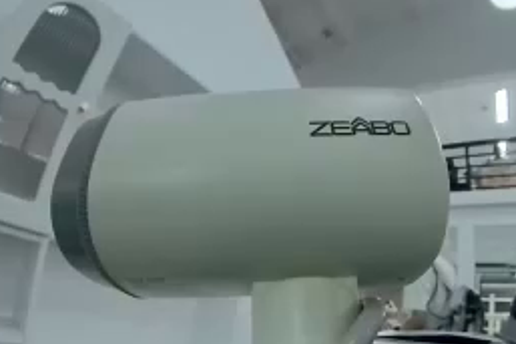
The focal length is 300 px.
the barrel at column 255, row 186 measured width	5.5cm
